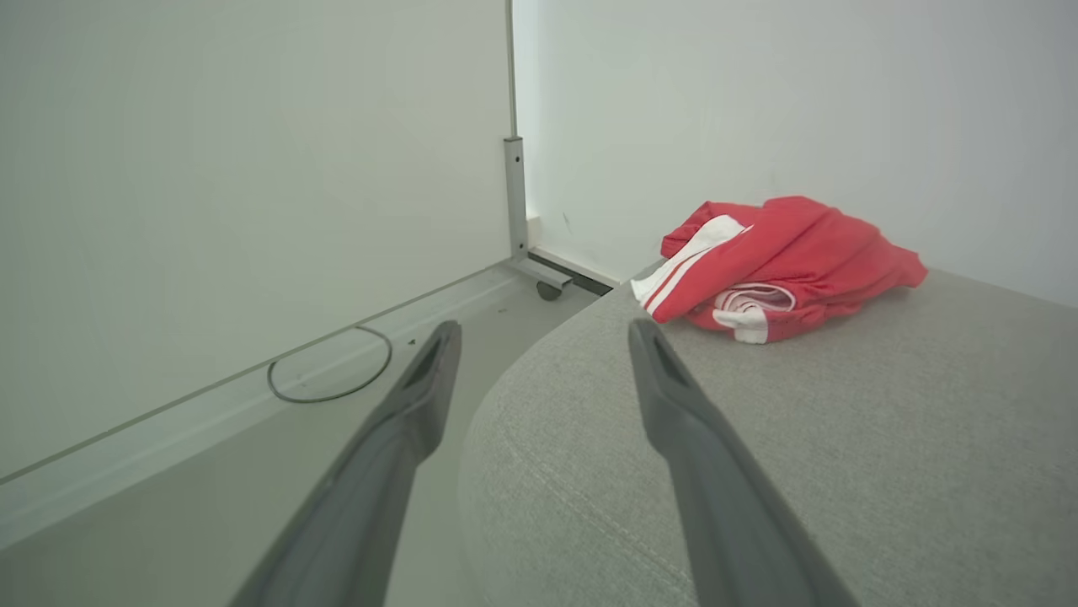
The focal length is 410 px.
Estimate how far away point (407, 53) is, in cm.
71.2
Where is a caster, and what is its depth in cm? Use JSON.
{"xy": [548, 292], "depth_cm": 105.6}
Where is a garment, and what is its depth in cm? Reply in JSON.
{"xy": [776, 266], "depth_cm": 32.4}
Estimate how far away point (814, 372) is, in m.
0.310
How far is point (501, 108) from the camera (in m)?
0.887
